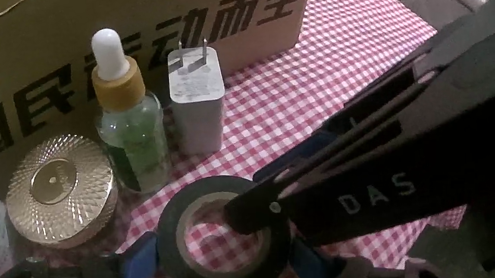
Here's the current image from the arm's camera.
the depth move for the cardboard box at [136, 0] to reach the red-checked cloth at [330, 78], relative to the camera, is farther
Pushing the white charger plug to the red-checked cloth at [330, 78] moves it, in depth from the camera, farther
Toward the gold-lidded jar at [63, 194], the red-checked cloth at [330, 78] needs a camera-frame move of 0.147 meters left, 0.078 meters down and 0.103 meters back.
